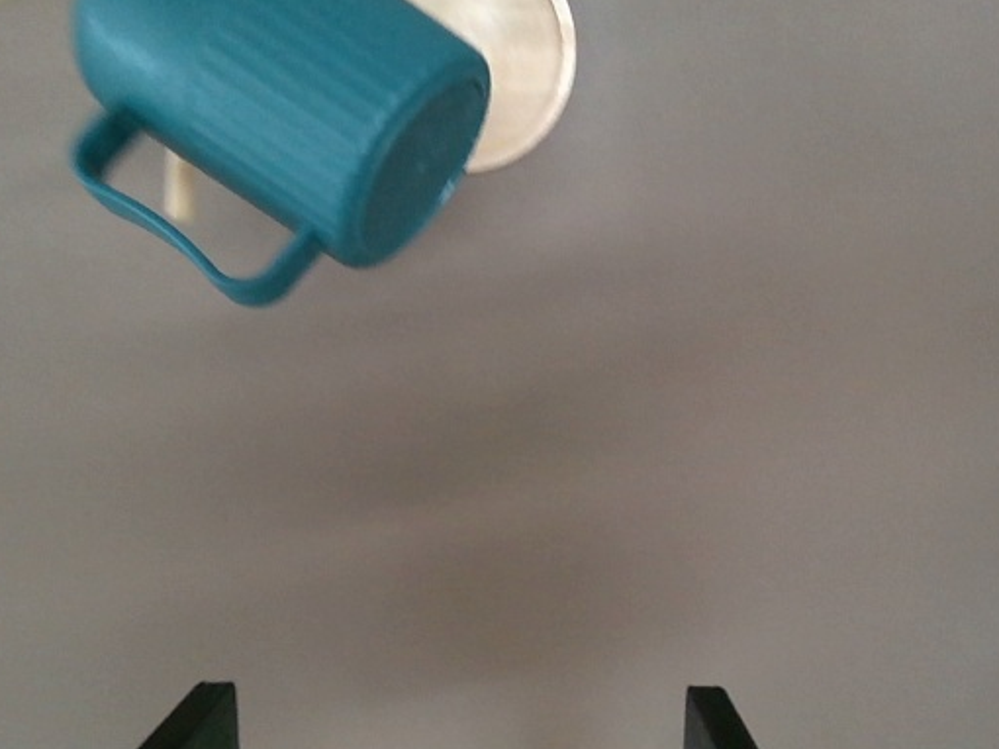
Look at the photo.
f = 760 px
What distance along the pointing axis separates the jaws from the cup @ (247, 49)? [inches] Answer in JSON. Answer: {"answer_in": 2.0}
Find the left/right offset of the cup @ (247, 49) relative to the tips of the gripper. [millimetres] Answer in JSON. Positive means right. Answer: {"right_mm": -60}
